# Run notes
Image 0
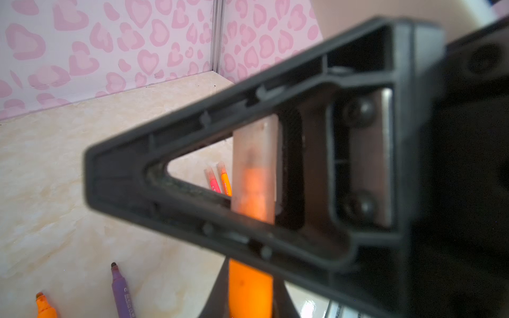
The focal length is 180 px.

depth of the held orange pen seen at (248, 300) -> About 62 mm.
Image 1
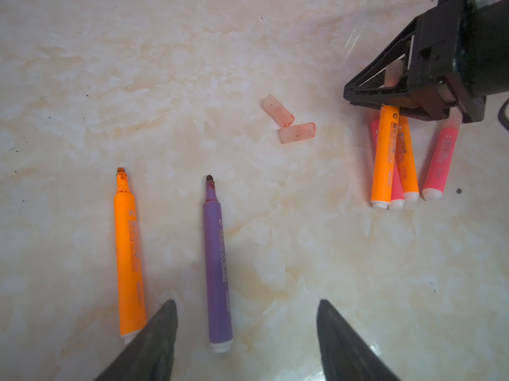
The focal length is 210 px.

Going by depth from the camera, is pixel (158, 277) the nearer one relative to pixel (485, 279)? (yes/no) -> Yes.
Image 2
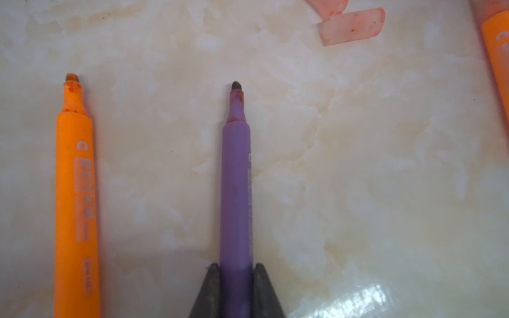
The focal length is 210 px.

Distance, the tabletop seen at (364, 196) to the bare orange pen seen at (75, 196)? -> About 143 mm.
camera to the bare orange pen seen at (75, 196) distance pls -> About 86 mm.
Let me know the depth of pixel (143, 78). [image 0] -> About 610 mm.
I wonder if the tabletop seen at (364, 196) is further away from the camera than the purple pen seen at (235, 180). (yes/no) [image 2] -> Yes.
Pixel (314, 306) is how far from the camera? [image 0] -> About 278 mm.
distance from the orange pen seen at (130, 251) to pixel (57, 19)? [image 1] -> About 294 mm.
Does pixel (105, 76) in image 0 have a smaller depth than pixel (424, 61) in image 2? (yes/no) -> No.
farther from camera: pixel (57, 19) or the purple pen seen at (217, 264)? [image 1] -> Pixel (57, 19).
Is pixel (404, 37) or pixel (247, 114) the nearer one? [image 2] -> Pixel (247, 114).
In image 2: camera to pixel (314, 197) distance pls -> About 115 mm.
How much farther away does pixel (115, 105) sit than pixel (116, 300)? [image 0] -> About 271 mm.
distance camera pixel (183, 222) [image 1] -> About 177 mm.
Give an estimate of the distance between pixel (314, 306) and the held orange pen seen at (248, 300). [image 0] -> About 294 mm.
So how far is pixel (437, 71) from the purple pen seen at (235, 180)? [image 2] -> About 152 mm.
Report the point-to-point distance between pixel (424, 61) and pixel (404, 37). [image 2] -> About 21 mm.
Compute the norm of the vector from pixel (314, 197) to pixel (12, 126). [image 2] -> About 168 mm.
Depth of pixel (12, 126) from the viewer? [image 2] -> About 101 mm.
